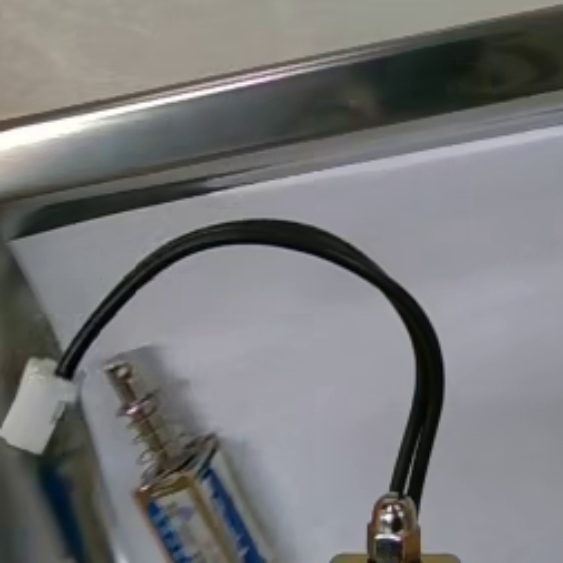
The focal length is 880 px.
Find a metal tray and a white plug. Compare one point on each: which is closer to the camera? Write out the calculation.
Metal tray: at (468, 78), depth ≈ 13.3 cm
White plug: at (30, 408), depth ≈ 15.9 cm
Compare the depths: 13.3 < 15.9
Answer: metal tray
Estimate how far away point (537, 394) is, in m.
0.173
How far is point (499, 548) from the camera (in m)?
0.180
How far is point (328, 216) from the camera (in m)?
0.165
